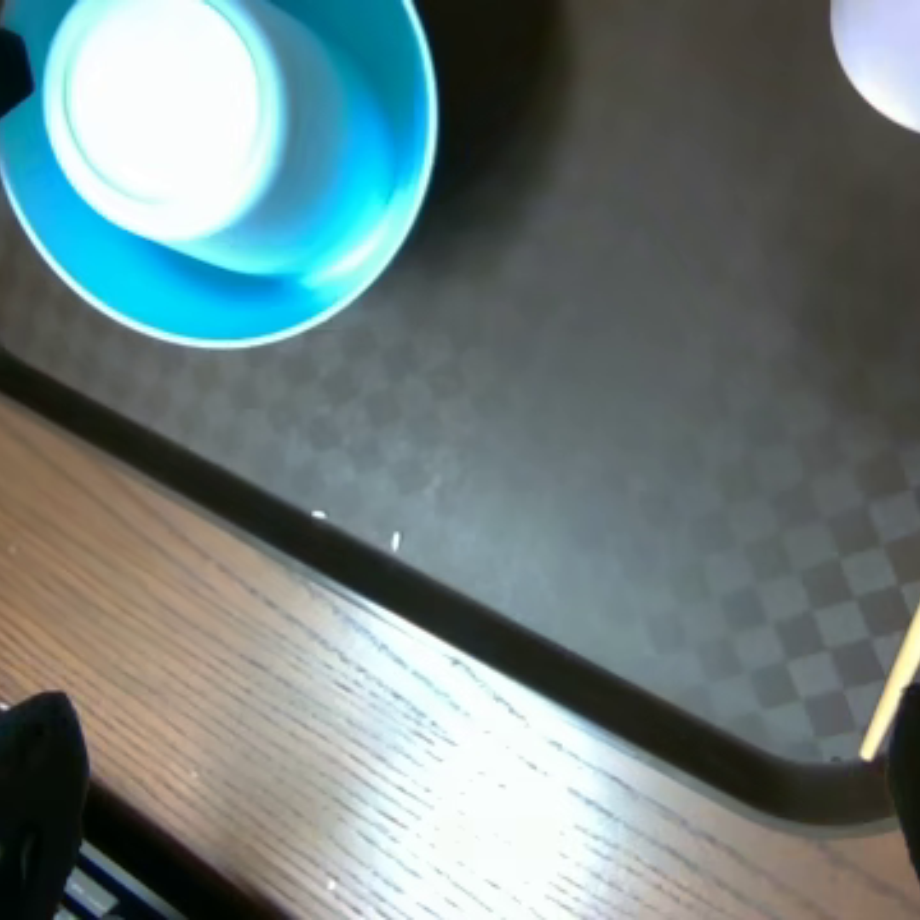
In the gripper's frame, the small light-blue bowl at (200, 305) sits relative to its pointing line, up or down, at 0.008m up.
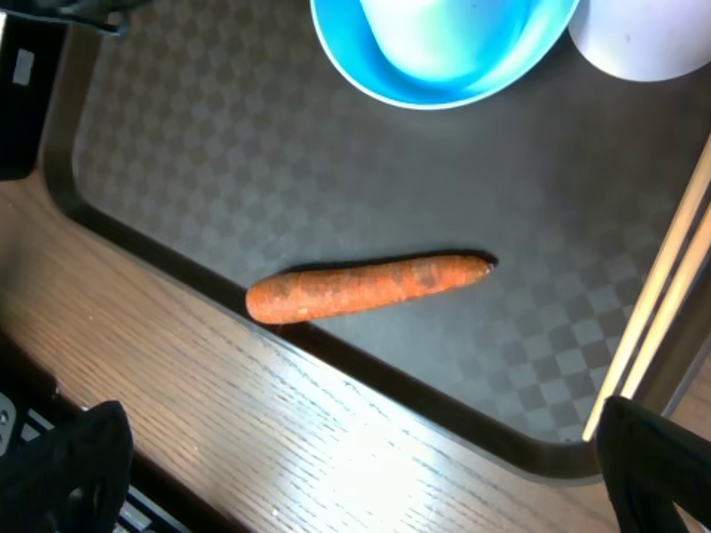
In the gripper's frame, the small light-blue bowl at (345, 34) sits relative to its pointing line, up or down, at 0.076m up.
